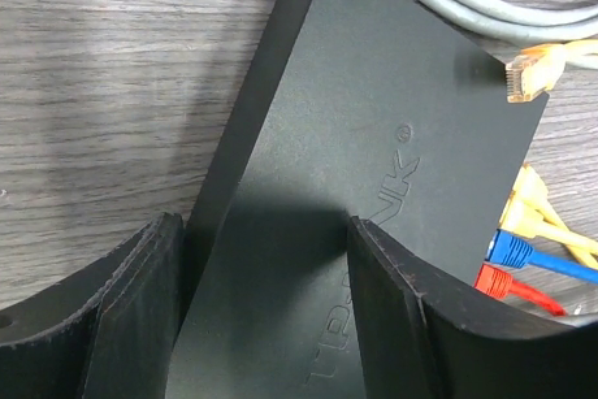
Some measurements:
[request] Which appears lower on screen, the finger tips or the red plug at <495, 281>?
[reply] The red plug at <495, 281>
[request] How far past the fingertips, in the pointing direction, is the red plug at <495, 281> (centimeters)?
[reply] 0.9 centimeters
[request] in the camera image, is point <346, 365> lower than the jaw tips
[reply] Yes
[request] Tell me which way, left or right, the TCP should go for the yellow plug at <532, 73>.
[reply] Right
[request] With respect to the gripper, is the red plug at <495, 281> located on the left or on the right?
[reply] Right
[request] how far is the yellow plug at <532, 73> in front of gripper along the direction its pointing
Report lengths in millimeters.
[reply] 39 millimeters
